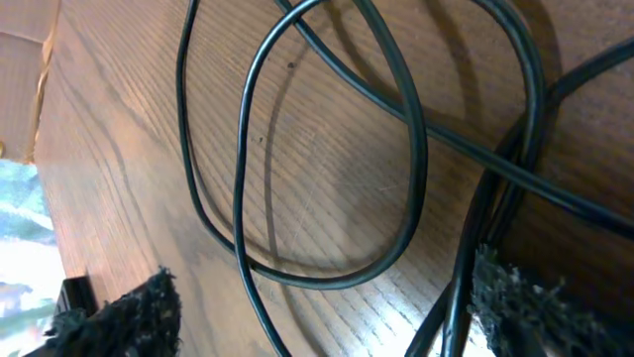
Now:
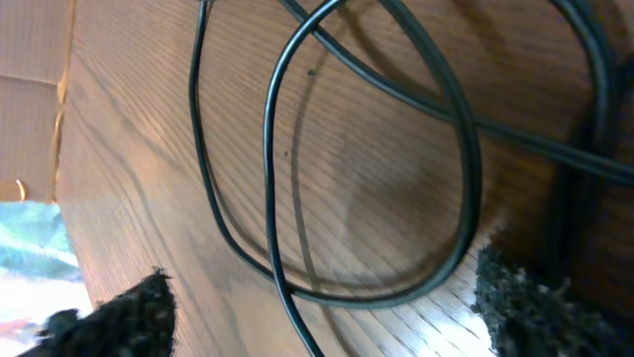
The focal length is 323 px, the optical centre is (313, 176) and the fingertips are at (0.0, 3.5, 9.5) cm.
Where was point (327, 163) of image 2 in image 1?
[297, 152]
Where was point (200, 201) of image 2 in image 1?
[178, 177]
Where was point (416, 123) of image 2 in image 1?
[378, 124]
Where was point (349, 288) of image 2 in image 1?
[304, 268]
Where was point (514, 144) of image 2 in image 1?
[456, 148]
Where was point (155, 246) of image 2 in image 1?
[130, 216]
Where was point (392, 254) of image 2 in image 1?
[345, 241]
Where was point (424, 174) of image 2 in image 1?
[380, 172]
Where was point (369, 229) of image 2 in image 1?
[327, 217]
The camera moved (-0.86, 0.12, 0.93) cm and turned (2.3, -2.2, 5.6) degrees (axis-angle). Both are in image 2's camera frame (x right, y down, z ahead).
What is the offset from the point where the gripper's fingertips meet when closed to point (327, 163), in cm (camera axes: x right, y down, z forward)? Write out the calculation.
Match in image 1: (297, 152)
Lens distortion: small
Without the rotation = (297, 152) rotated by (-2.3, 2.2, -5.6) degrees = (308, 166)
Parallax in x = 308 − 327 = -19 px
Pixels from centre = 308 − 313 = -5 px
Depth = (focal length × move right − pixels from centre × move ahead) ÷ parallax = (323 × (-0.86) − (-5) × 0.93) ÷ (-19) = (-277.78 − (-4.65)) ÷ (-19) = -273.13 ÷ (-19) = 14.4 cm
Right of the camera = (x − centre x) × depth ÷ focal length = (327 − 313) × 14.4 ÷ 323 = 0.6 cm
Down from the camera = (y − centre y) × depth ÷ focal length = (163 − 176) × 14.4 ÷ 323 = -0.6 cm
From the fingertips = (right, down, depth) − fingertips = (0.6, -0.6, 14.4) − (0.0, 3.5, 9.5) = (0.6, -4.1, 4.9) cm
Between the fingers? no
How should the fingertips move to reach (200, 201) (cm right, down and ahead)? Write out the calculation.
Match in image 1: (178, 177)
Lens distortion: small
Without the rotation = (178, 177) rotated by (-2.3, 2.2, -5.6) degrees = (193, 202)
Parallax in x = 193 − 200 = -7 px, too small to triangulate
Depth ≈ 21.7 cm
Right of the camera = (x − centre x) × depth ÷ focal length = (200 − 313) × 21.7 ÷ 323 = -7.6 cm
Down from the camera = (y − centre y) × depth ÷ focal length = (201 − 176) × 21.7 ÷ 323 = 1.7 cm
From the fingertips = (right, down, depth) − fingertips = (-7.6, 1.7, 21.7) − (0.0, 3.5, 9.5) = (-7.6, -1.8, 12.2) cm
Between the fingers? no
